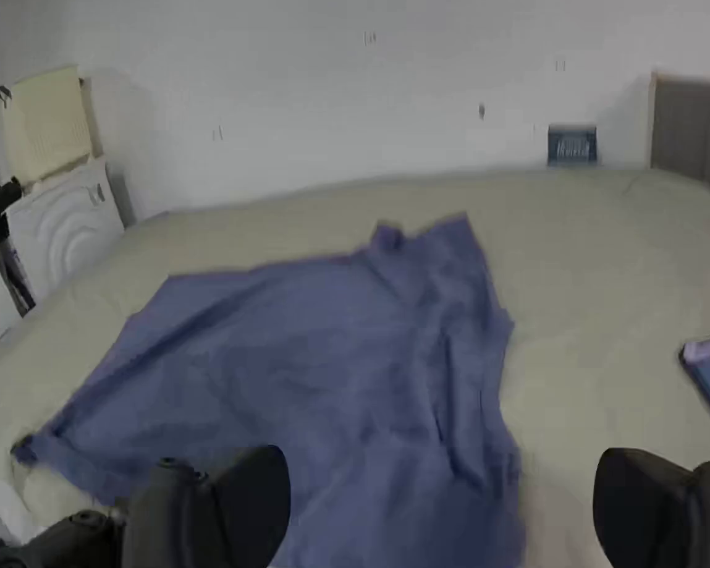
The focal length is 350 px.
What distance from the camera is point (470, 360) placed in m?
0.328

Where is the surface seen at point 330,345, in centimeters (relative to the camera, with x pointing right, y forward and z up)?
(-3.1, 41.4, -7.2)

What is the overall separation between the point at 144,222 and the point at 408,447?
155.2cm

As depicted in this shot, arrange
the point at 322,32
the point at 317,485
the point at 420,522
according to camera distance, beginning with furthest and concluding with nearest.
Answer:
the point at 322,32
the point at 317,485
the point at 420,522

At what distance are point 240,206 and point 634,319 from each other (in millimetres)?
1182

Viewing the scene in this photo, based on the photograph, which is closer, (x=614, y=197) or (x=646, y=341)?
(x=646, y=341)

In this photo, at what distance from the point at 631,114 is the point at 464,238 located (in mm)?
944

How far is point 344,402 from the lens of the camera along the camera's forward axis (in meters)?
0.334

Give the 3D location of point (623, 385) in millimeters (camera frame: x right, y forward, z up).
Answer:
(249, 255, -99)

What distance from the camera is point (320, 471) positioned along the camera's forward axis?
273 mm

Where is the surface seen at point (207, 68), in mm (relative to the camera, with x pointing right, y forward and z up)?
(-600, 1117, 783)

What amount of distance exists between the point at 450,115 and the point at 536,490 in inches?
42.91

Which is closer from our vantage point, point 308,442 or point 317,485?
point 317,485

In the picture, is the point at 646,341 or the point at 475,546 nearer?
the point at 475,546

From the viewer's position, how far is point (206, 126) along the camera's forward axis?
1.238 meters

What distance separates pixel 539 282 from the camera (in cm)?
42.0

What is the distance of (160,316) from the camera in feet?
1.871

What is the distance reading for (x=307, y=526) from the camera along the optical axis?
230 millimetres

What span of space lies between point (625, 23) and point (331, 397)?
133.4 cm

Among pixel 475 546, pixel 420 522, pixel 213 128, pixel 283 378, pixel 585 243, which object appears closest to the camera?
pixel 475 546

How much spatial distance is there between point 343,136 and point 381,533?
115.2cm

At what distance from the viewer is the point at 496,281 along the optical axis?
1.470ft

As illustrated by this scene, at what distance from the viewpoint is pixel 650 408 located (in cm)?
22.4
